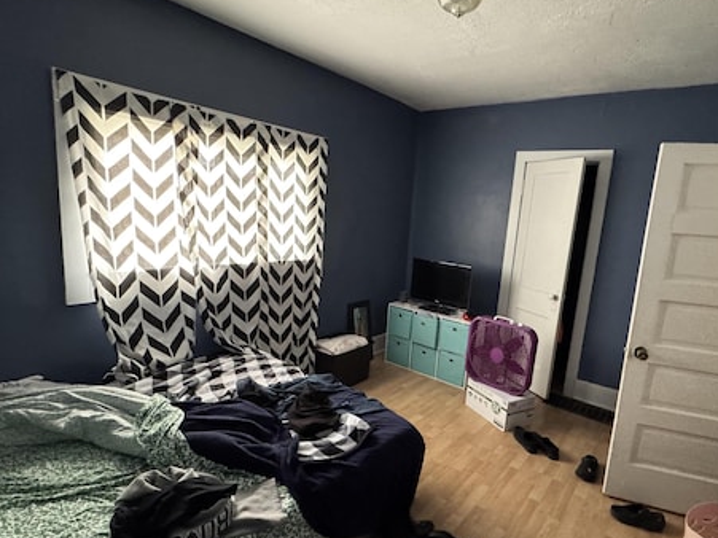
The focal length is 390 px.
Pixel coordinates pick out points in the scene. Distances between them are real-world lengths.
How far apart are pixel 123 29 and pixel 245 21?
2.04 ft

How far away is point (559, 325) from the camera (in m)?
3.00

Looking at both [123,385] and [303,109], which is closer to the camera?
[123,385]

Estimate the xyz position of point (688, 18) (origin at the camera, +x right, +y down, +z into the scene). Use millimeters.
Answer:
(1558, -1175, 1732)

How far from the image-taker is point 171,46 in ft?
7.51

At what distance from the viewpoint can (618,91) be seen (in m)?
2.76

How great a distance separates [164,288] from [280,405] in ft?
3.21

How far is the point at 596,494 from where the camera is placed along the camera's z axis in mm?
1989

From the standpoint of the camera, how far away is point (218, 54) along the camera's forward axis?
246 cm

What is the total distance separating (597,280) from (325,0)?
2.66m

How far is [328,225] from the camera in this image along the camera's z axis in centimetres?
327

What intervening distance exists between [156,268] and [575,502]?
103 inches

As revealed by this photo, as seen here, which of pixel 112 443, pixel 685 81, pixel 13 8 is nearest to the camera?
pixel 112 443

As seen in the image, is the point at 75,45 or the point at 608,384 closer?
the point at 75,45

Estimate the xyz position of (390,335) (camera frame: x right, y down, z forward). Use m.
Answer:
(0.34, 0.65, 3.74)

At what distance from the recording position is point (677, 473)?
1821 mm

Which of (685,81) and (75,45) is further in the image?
(685,81)

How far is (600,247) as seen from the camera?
288 cm

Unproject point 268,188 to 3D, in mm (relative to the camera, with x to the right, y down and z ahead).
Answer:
(-601, -547, 2798)

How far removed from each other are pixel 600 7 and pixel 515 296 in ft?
7.16

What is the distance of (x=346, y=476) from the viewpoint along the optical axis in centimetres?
146

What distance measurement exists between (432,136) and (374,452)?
317 centimetres

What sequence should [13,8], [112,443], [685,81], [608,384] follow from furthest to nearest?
1. [608,384]
2. [685,81]
3. [13,8]
4. [112,443]
